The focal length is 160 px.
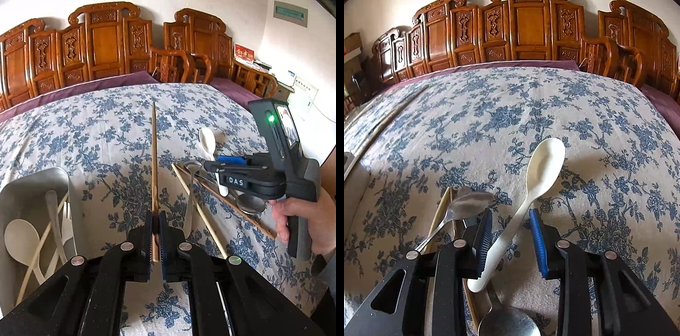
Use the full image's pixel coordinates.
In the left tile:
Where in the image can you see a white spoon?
(20, 238)

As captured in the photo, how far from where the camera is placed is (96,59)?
0.84 m

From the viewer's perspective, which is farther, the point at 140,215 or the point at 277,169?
the point at 140,215

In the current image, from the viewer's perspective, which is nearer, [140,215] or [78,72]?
[140,215]

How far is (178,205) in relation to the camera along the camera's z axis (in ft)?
0.71

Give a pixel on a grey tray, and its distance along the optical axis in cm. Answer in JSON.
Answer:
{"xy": [34, 178], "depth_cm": 15.7}

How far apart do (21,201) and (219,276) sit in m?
0.26

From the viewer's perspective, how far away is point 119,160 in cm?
26.1

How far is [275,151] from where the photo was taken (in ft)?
0.44

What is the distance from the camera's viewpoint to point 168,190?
23.2cm

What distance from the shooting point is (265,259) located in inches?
6.62

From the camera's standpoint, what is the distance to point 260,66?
1.24 metres

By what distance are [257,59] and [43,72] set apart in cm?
219.3

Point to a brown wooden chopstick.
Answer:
(154, 155)

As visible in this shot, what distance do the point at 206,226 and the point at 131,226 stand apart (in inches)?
3.86

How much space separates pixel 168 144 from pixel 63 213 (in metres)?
0.22

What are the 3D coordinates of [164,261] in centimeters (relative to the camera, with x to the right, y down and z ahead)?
(-0.1, 4.6, 6.8)

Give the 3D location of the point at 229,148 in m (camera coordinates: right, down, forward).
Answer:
(0.131, -0.041, 0.321)

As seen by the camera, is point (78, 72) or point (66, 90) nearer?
point (66, 90)

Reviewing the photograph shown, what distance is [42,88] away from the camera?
2.500 feet
